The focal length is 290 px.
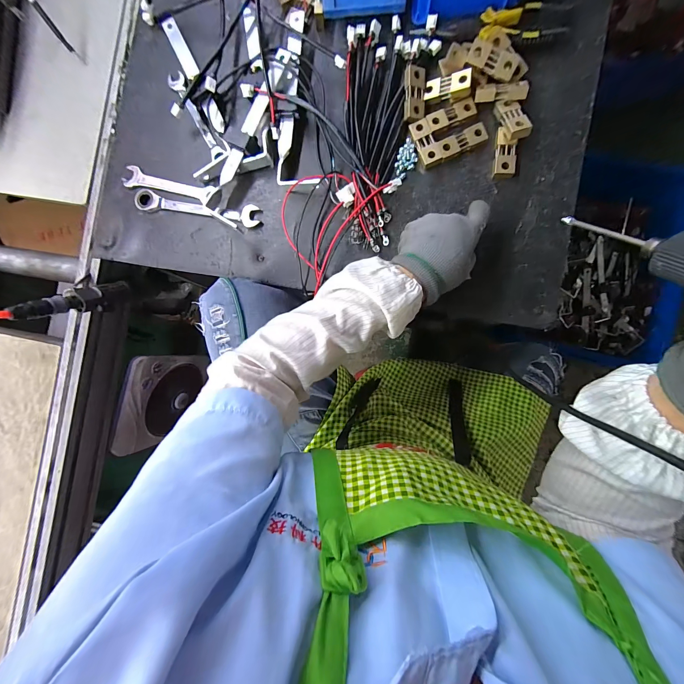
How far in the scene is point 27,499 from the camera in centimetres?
48.9

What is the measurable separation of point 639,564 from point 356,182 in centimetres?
49.4

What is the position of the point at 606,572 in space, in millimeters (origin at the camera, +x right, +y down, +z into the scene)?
(201, 175, 223)

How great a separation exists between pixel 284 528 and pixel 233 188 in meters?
0.46

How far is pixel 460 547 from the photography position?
20.8 centimetres

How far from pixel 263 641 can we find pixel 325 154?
50.9 centimetres

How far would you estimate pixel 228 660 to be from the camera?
125mm

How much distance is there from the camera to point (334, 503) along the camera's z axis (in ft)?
0.73

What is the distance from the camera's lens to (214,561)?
0.14 m

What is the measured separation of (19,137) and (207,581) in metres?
0.77

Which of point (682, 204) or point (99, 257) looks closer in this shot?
point (99, 257)

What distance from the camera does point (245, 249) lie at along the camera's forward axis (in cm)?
44.7

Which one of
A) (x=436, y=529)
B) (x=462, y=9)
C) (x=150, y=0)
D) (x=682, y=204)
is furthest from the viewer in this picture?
(x=682, y=204)

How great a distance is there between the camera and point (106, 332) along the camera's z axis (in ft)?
1.71

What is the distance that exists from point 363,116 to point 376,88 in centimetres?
4.4

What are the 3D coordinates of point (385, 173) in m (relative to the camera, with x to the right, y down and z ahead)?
(0.062, -0.239, 0.415)

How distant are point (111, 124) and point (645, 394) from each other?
0.77 meters

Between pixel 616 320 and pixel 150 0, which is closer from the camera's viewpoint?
pixel 150 0

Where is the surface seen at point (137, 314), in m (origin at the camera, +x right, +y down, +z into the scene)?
(-0.710, -0.097, 1.020)

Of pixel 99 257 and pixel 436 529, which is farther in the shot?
pixel 99 257

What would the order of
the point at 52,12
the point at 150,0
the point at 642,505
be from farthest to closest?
the point at 52,12, the point at 150,0, the point at 642,505

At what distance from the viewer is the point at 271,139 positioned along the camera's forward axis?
0.42 meters

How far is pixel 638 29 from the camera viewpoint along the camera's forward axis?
2.690 feet
